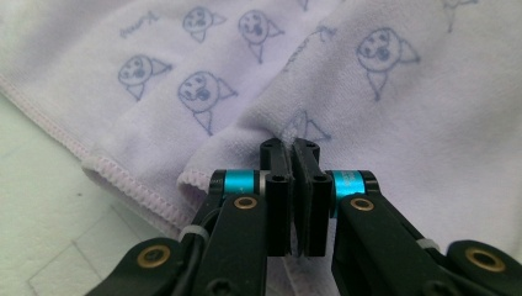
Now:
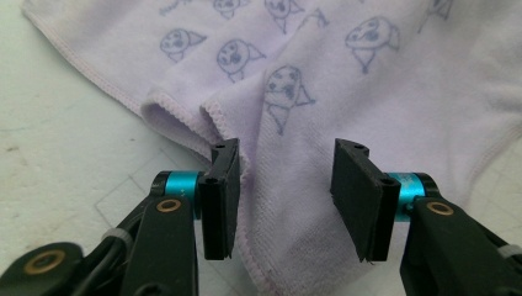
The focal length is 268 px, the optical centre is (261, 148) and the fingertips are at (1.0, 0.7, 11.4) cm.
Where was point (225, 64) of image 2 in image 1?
[190, 100]
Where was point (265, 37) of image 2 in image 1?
[237, 69]
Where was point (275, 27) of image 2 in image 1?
[249, 56]
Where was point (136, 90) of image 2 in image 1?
[86, 133]
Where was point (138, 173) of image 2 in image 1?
[83, 237]
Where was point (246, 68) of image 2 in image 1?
[216, 109]
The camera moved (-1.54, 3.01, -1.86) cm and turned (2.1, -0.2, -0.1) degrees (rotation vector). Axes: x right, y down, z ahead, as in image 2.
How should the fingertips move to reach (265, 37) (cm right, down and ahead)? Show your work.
Same point in image 1: (237, 69)
Lens distortion: small
Corrected for the turn = (237, 69) rotated by (-2.1, 0.2, 0.1) degrees = (238, 80)
Disparity in y = 80 − 37 = 43 px
Pixels from centre = 80 − 148 = -68 px
Depth = (focal length × move down − pixels from centre × move ahead) ÷ disparity = (268 × 3.01 − (-68) × (-1.86)) ÷ 43 = (806.68 − 126.48) ÷ 43 = 680.2 ÷ 43 = 15.8 cm
Right of the camera = (x − centre x) × depth ÷ focal length = (265 − 261) × 15.8 ÷ 268 = 0.2 cm
Down from the camera = (y − centre y) × depth ÷ focal length = (37 − 148) × 15.8 ÷ 268 = -6.5 cm
Offset = (right, down, depth) − fingertips = (0.2, -6.5, 15.8) − (1.0, 0.7, 11.4) = (-0.8, -7.2, 4.4) cm
Between the fingers? no
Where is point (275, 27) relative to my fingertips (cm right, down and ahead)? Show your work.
Same point in image 1: (249, 56)
Lens distortion: small
Corrected for the turn = (249, 56) rotated by (-2.1, 0.2, 0.1) degrees = (250, 67)
Disparity in y = 67 − 27 = 40 px
Pixels from centre = 67 − 148 = -81 px
Depth = (focal length × move down − pixels from centre × move ahead) ÷ disparity = (268 × 3.01 − (-81) × (-1.86)) ÷ 40 = (806.68 − 150.66) ÷ 40 = 656.02 ÷ 40 = 16.4 cm
Right of the camera = (x − centre x) × depth ÷ focal length = (275 − 261) × 16.4 ÷ 268 = 0.9 cm
Down from the camera = (y − centre y) × depth ÷ focal length = (27 − 148) × 16.4 ÷ 268 = -7.4 cm
Offset = (right, down, depth) − fingertips = (0.9, -7.4, 16.4) − (1.0, 0.7, 11.4) = (-0.1, -8.1, 5.0) cm
Between the fingers? no
